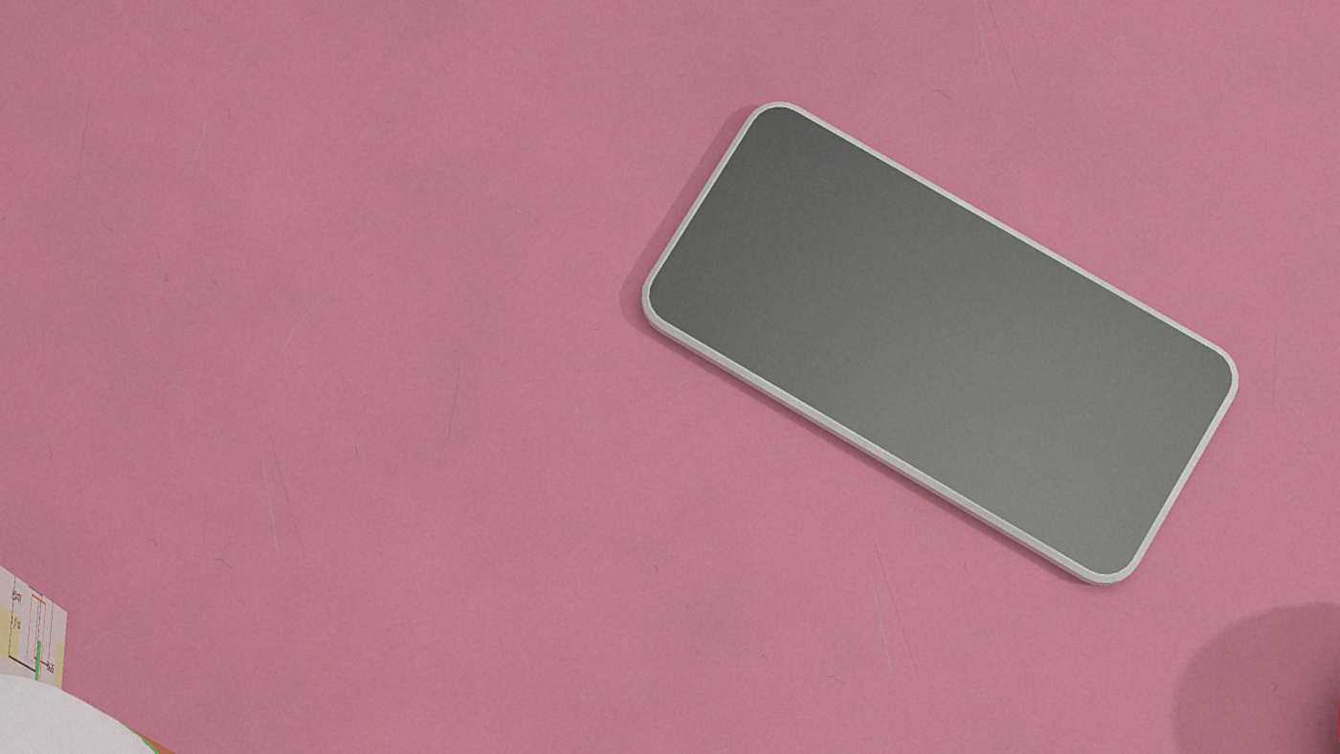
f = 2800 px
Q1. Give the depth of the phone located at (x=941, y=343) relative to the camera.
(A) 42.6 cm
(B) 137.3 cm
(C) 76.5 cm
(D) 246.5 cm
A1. C

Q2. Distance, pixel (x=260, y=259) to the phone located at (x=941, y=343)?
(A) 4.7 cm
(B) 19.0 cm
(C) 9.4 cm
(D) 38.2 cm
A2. B

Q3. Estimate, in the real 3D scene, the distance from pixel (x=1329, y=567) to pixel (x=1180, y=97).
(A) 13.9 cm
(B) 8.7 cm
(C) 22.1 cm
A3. A

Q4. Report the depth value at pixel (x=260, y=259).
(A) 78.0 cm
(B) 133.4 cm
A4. A

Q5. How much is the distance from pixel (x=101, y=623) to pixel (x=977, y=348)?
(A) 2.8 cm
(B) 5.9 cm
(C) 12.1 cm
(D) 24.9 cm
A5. D

